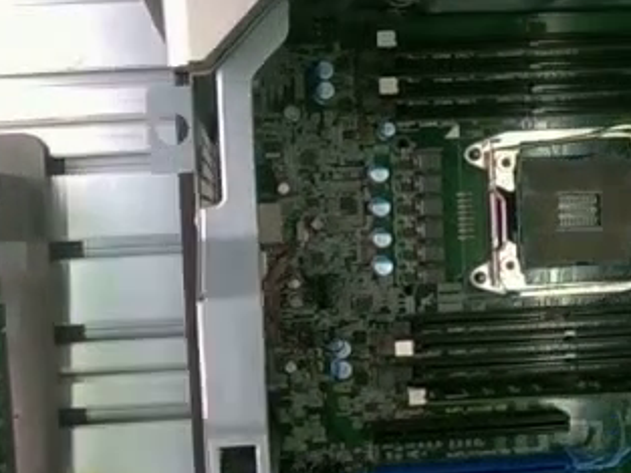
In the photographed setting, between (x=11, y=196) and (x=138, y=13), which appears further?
(x=138, y=13)

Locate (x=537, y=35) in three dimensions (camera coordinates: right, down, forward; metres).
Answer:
(0.099, -0.091, 0.363)

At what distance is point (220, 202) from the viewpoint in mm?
222

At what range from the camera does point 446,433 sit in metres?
0.360

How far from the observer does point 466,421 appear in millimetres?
362

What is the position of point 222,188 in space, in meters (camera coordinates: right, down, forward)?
(-0.026, -0.013, 0.222)

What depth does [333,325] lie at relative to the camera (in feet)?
1.184

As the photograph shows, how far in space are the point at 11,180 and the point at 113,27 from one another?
87 millimetres

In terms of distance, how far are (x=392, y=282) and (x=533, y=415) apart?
0.291ft

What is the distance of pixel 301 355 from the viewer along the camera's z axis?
0.359 m

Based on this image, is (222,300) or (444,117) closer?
(222,300)

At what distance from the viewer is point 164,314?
37.3 cm

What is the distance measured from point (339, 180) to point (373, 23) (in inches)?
2.79

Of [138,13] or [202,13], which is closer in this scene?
[202,13]

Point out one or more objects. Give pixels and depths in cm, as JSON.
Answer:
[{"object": "motherboard", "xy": [543, 264], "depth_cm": 36.6}]

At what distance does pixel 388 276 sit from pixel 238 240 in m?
0.152

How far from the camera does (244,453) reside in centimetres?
20.9

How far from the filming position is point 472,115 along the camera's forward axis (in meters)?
0.363
